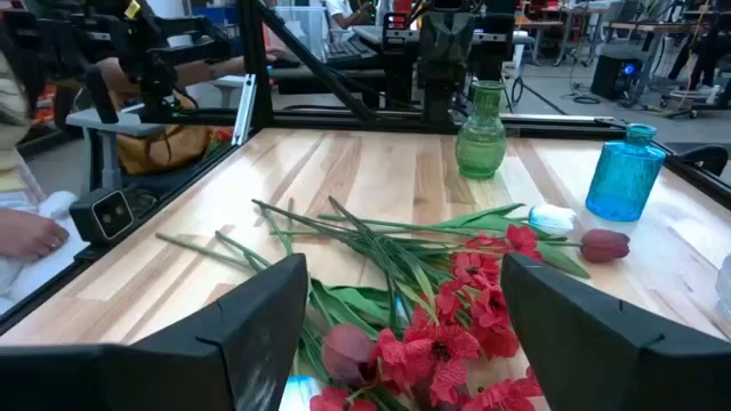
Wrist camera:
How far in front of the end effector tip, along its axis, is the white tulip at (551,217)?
0.265 meters

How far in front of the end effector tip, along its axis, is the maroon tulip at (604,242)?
0.231 meters

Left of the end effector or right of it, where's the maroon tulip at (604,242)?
right

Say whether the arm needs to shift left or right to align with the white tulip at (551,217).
right

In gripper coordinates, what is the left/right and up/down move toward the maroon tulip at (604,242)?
0.219 meters to the right, then 0.103 meters down

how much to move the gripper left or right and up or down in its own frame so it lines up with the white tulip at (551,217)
0.179 meters to the right, then 0.090 meters down

